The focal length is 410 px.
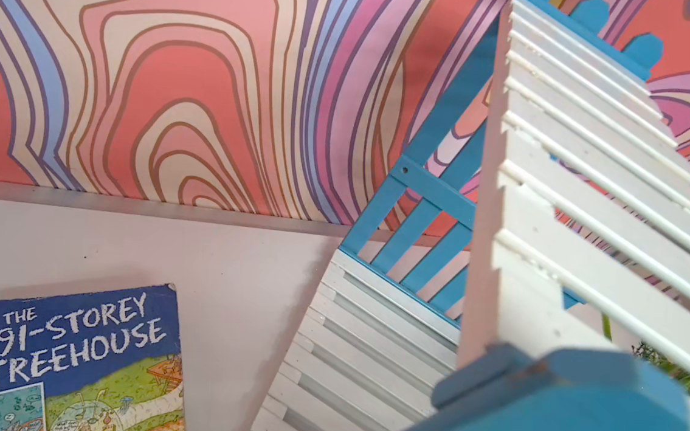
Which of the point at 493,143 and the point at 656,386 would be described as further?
the point at 493,143

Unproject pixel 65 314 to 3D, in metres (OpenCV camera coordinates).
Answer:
(-0.200, 0.066, 0.267)

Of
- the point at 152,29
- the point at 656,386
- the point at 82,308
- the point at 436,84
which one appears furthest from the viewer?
the point at 436,84

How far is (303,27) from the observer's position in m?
0.350

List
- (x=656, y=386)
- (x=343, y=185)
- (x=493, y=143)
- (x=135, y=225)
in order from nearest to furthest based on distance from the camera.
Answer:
(x=656, y=386) < (x=493, y=143) < (x=135, y=225) < (x=343, y=185)

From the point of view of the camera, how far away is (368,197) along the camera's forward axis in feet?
1.682

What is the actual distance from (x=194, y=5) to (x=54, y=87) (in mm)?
131

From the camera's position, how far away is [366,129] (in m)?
0.442

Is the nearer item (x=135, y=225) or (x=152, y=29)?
(x=152, y=29)

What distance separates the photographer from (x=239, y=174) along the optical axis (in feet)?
1.414

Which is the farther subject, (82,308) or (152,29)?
(152,29)

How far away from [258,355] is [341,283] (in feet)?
0.378

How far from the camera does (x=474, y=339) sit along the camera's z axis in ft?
0.281

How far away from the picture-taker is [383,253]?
419 millimetres

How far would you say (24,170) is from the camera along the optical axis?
35.2 cm

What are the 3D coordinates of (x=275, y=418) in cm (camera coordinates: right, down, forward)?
(-5.6, 15.3, 31.0)

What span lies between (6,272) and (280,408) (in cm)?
24.0

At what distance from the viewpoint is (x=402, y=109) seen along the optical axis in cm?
43.9

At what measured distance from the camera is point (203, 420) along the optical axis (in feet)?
0.959

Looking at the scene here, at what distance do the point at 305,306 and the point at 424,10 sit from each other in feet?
0.893

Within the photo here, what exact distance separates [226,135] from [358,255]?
18.4 cm

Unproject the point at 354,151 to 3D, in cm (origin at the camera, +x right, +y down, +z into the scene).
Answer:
(0.8, -6.4, 45.7)

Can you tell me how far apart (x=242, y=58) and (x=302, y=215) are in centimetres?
19.9
